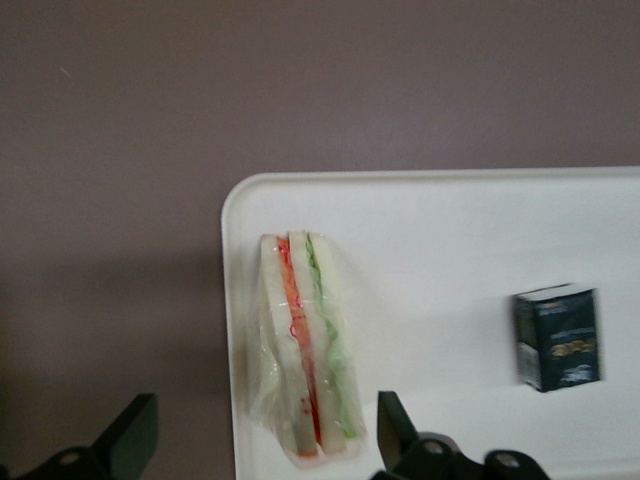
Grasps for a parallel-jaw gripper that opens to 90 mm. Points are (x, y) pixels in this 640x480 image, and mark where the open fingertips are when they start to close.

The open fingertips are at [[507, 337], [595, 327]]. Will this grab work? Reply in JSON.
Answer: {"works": true}

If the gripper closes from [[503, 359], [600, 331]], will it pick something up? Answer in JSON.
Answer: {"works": true}

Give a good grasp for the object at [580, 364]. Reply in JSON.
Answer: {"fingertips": [[498, 341], [604, 327]]}

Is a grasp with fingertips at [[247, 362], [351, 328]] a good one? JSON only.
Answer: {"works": false, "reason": "slips"}

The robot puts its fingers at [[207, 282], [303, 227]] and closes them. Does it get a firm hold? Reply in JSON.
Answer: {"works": false, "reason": "slips"}

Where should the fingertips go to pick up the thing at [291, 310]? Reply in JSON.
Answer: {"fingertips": [[255, 443], [379, 381]]}

